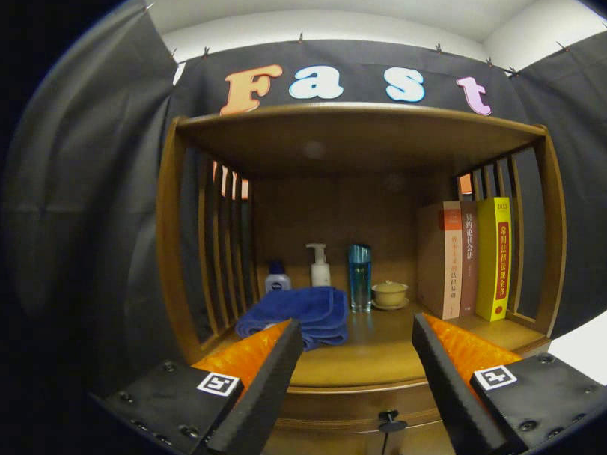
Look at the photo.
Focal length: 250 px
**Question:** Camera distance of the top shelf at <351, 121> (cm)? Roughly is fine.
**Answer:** About 28 centimeters.

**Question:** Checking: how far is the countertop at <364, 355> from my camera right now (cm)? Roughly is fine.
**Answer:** Roughly 32 centimeters.

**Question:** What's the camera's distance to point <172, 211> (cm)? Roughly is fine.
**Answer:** I'd estimate 30 centimeters.

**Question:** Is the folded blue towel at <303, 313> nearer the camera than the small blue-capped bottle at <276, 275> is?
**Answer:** yep

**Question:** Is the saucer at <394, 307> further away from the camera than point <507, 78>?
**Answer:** nope

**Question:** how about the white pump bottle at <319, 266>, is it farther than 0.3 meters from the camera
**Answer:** yep

